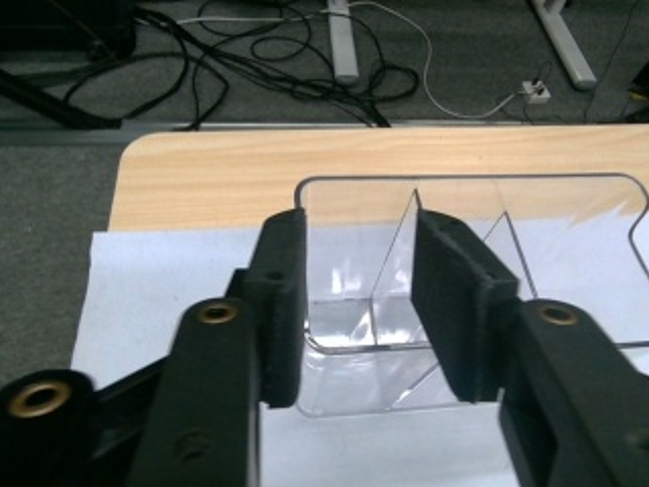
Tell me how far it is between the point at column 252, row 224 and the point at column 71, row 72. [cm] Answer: 119.4 centimeters.
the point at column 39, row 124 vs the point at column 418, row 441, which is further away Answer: The point at column 39, row 124.
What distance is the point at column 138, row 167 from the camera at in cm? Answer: 30.1 centimeters.
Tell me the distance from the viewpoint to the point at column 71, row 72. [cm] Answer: 118.9 centimeters.
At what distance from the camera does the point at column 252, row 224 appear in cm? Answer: 28.4 centimeters.
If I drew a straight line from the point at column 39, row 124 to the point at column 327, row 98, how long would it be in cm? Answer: 73.6 centimeters.
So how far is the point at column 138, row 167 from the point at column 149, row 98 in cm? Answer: 98.4 centimeters.
